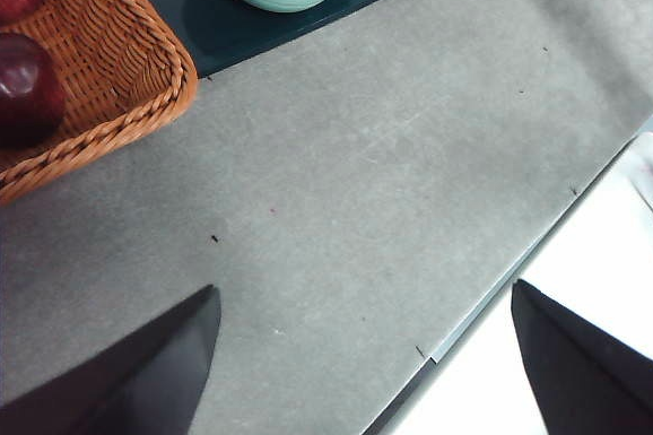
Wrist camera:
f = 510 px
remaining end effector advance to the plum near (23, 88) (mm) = 164
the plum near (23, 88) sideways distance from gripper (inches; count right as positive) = -7
